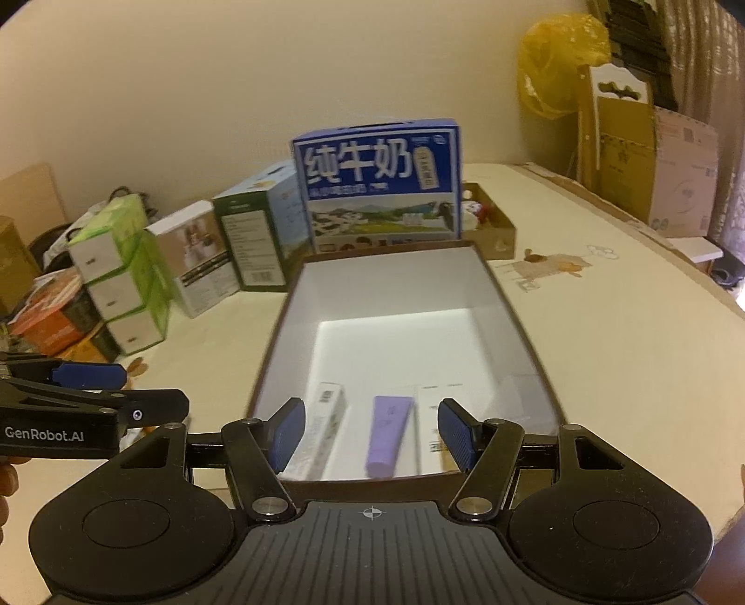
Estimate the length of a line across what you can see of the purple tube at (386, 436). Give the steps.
Actual span: about 3.3 cm
Endpoints: (370, 434), (402, 438)
Apparent span = sqrt((402 - 370)^2 + (438 - 434)^2) = 32 px
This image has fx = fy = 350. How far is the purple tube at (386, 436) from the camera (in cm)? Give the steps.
Depth = focal length * actual span / apparent span = 350 * 3.3 / 32 = 36.1 cm
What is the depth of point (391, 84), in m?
1.020
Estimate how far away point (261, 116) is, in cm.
102.0
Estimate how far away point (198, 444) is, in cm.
8.2
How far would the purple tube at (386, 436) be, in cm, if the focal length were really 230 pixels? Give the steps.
Depth = focal length * actual span / apparent span = 230 * 3.3 / 32 = 23.7 cm
